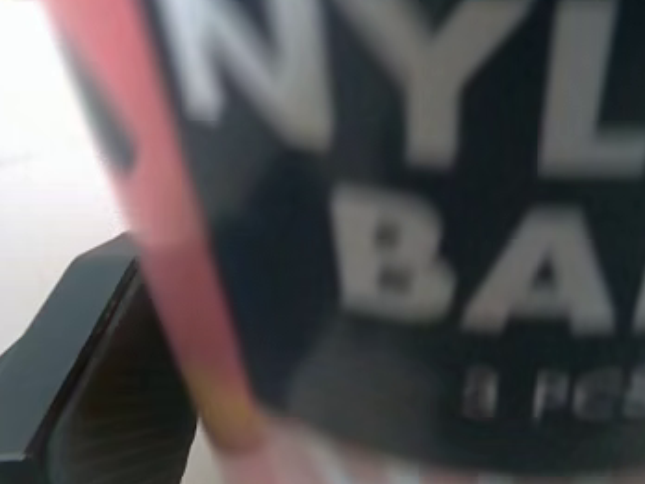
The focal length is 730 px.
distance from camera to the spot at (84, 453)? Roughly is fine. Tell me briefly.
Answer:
Roughly 0.06 m from the viewpoint.
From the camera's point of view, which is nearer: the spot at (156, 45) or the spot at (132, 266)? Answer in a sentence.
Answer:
Pretty sure it's the spot at (156, 45).
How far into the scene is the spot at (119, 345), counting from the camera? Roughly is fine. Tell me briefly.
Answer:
Roughly 0.07 m from the viewpoint.
